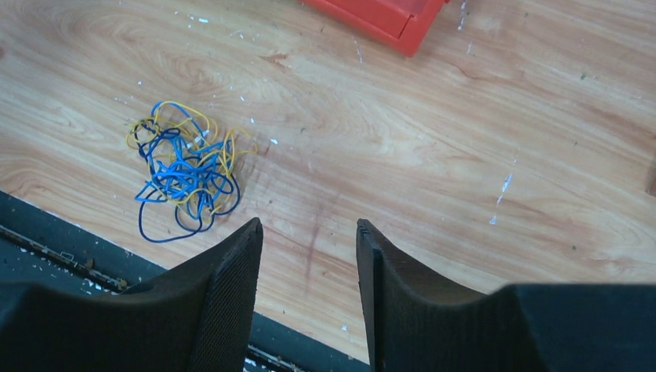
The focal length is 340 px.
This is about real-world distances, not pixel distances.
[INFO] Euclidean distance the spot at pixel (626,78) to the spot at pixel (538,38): 0.073 m
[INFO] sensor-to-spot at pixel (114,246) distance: 0.297 m
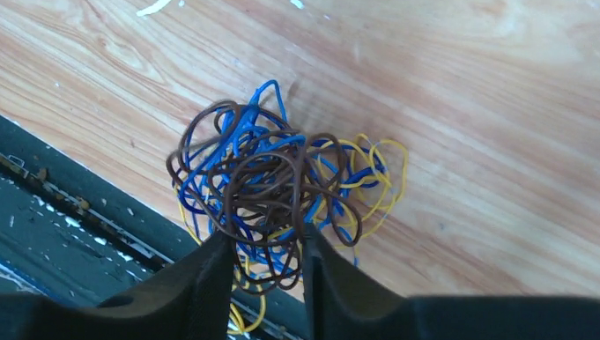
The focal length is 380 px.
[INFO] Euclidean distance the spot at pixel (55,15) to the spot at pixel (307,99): 0.154 m
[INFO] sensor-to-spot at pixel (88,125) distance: 0.220 m
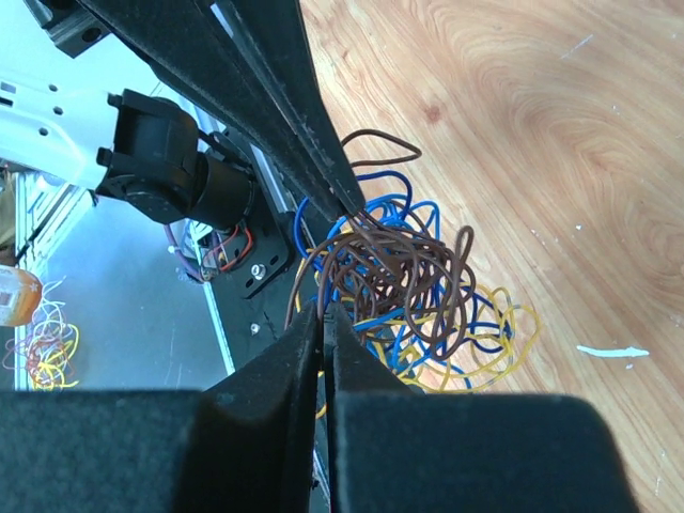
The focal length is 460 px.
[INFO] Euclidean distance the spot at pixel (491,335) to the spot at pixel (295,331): 0.201 m
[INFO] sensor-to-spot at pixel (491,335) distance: 0.284 m
